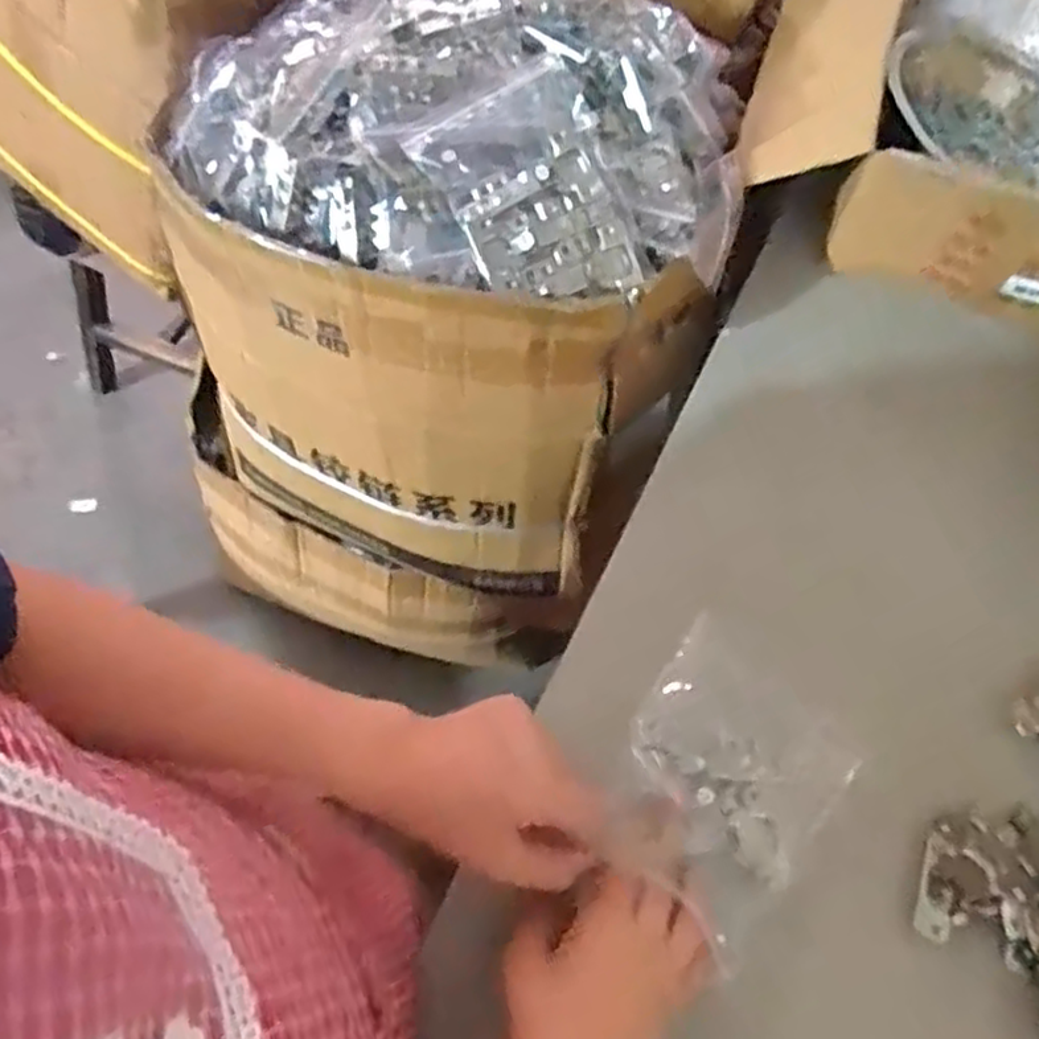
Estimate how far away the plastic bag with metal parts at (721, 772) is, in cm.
53.5
